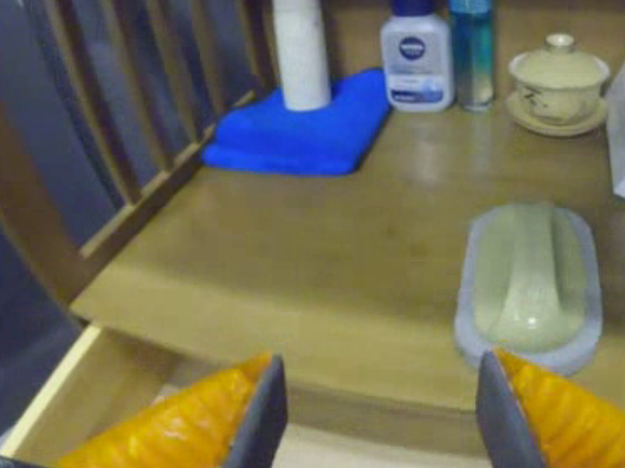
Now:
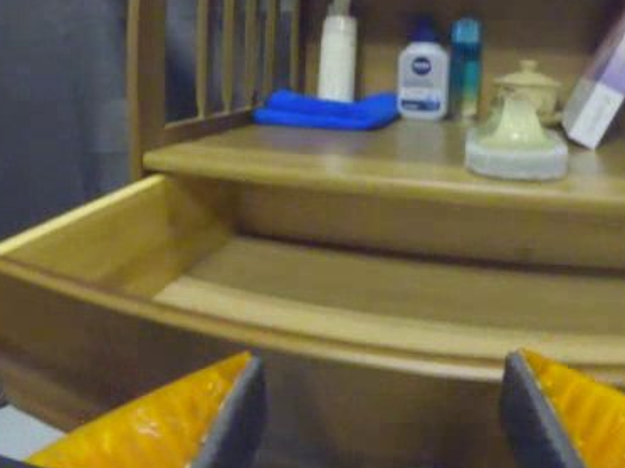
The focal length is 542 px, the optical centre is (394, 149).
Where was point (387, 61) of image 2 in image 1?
[367, 30]
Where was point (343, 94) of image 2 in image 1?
[315, 94]
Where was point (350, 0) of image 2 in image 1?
out of view
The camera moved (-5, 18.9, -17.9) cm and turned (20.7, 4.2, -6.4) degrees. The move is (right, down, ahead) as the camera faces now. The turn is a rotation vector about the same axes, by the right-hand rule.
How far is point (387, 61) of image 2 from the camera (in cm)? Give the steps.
Same point in image 1: (367, 30)
Lens distortion: too large to triangulate
Depth ≈ 70.9 cm
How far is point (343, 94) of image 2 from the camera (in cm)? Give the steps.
Same point in image 1: (315, 94)
Lens distortion: too large to triangulate
Depth ≈ 66.4 cm
